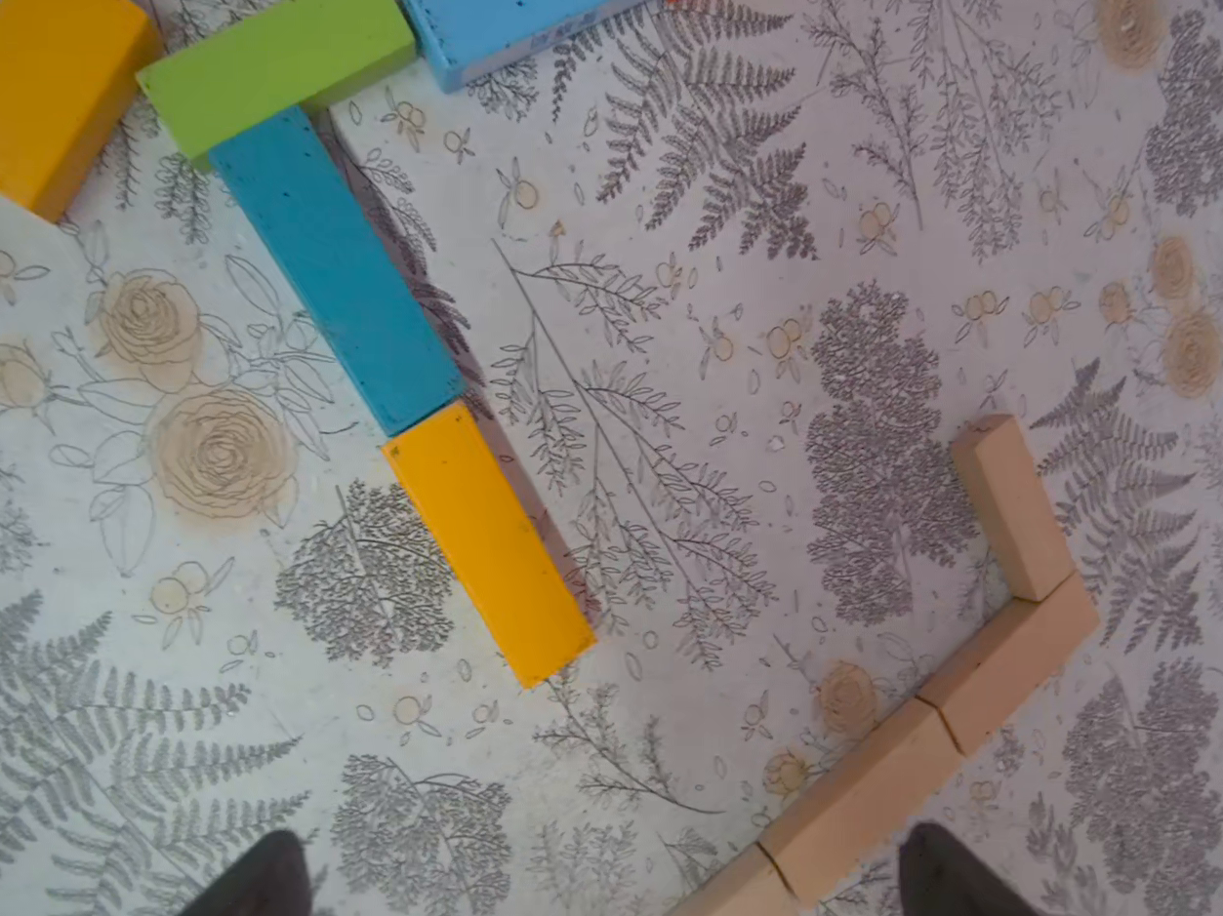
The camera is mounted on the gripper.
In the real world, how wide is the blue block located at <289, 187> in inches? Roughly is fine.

1 inch

